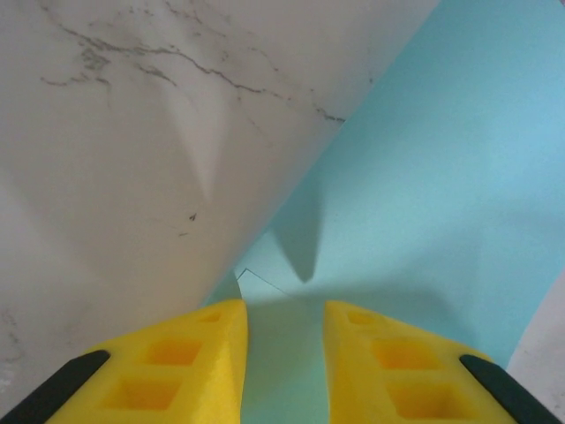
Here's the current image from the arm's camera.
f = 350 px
Hey, which is nearer the camera, the spot at pixel [407, 343] or the spot at pixel [382, 120]? the spot at pixel [407, 343]
Camera-to-spot at pixel [258, 355] range? around 9.6 centimetres
What's the camera depth reading for the marble bench at [115, 132]? around 8.1 centimetres
Range to the spot at pixel [196, 230]? around 8.8 centimetres
